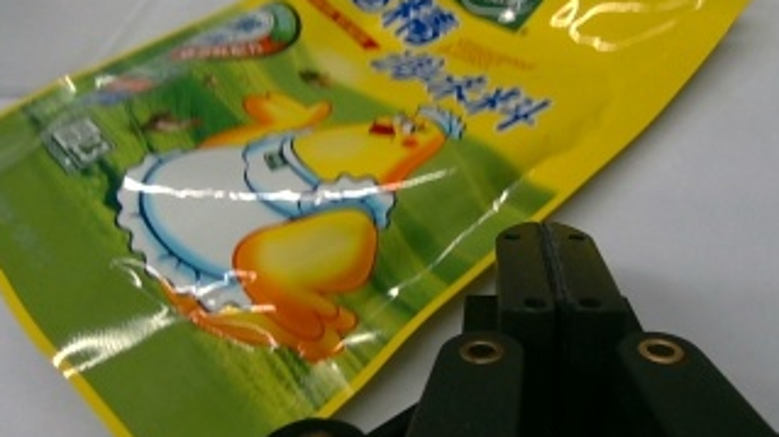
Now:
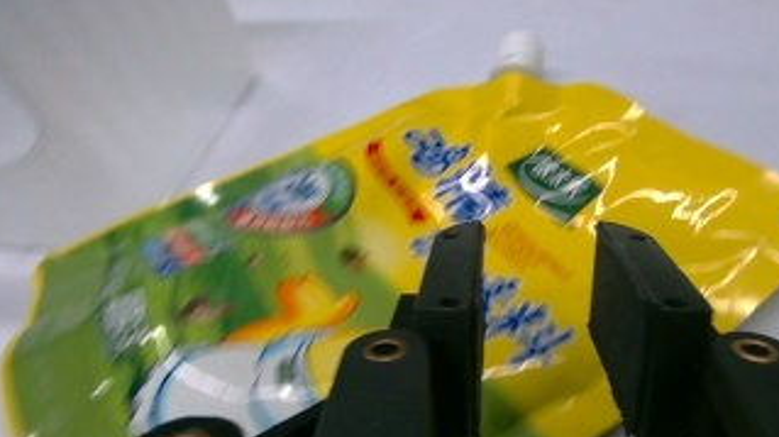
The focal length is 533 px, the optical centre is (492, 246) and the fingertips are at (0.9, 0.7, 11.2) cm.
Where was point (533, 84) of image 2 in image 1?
out of view
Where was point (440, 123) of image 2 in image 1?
out of view
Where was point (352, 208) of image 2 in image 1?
[301, 37]
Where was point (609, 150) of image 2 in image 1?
out of view
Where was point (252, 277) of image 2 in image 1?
[214, 93]
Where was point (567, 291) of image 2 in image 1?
[533, 76]
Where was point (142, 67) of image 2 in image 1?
out of view
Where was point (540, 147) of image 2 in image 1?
out of view
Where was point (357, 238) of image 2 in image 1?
[313, 62]
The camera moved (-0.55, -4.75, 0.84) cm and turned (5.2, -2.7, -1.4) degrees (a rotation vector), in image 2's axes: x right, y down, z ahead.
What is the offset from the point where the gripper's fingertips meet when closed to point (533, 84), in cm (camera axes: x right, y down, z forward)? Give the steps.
In image 1: out of view, so can't triangulate
Estimated depth ≈ 21.2 cm
Right of the camera = (x - centre x) × depth / focal length = (533 - 492) × 21.2 / 533 = 1.6 cm
Down from the camera = (y - centre y) × depth / focal length = (84 - 246) × 21.2 / 533 = -6.4 cm
Offset = (right, down, depth) - fingertips = (1.6, -6.4, 21.2) - (0.9, 0.7, 11.2) = (0.7, -7.1, 10.0) cm
Would closing now pinch that exact spot? no
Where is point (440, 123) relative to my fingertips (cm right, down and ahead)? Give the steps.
In image 1: out of view, so can't triangulate
Estimated depth ≈ 20.4 cm
Right of the camera = (x - centre x) × depth / focal length = (440 - 492) × 20.4 / 533 = -2.0 cm
Down from the camera = (y - centre y) × depth / focal length = (123 - 246) × 20.4 / 533 = -4.7 cm
Offset = (right, down, depth) - fingertips = (-2.0, -4.7, 20.4) - (0.9, 0.7, 11.2) = (-2.9, -5.4, 9.2) cm
Would closing now pinch that exact spot? no
